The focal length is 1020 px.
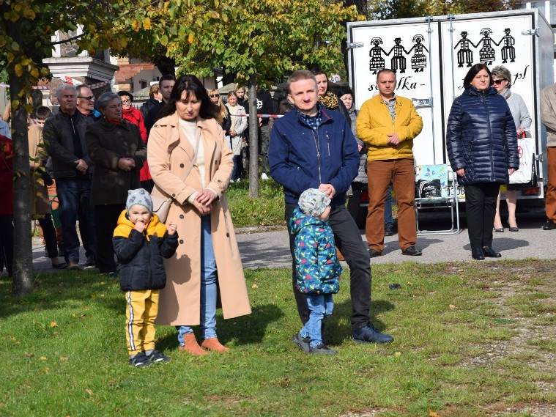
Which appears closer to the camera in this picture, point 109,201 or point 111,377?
point 111,377

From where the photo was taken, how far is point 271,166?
25.0 ft

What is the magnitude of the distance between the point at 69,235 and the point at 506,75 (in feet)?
20.6

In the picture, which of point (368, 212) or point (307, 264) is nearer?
point (307, 264)

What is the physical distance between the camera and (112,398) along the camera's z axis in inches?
247

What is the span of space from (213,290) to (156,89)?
6683 millimetres

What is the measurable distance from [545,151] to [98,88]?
55.6ft

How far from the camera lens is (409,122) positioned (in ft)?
40.2

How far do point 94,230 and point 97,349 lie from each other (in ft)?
16.3

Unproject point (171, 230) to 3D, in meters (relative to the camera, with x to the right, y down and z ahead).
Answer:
(-0.74, 0.15, 7.07)

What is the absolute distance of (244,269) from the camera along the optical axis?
11.8 m

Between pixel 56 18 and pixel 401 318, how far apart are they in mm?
4646

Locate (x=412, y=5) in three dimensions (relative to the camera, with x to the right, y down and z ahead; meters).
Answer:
(4.37, -6.58, 33.07)

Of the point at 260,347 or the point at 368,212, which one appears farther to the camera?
the point at 368,212

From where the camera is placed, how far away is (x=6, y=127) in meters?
12.7

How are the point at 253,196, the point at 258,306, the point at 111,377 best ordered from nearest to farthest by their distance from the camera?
1. the point at 111,377
2. the point at 258,306
3. the point at 253,196

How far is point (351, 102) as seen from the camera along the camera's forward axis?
1339 centimetres

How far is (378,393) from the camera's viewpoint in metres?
6.18

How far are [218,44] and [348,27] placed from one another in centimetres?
472

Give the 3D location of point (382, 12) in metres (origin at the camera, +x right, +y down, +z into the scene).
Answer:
(3.50, -6.54, 34.10)

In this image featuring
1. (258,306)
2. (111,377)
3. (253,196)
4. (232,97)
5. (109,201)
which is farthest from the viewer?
(232,97)

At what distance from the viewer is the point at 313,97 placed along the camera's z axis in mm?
7493

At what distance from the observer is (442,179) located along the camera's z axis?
14707mm
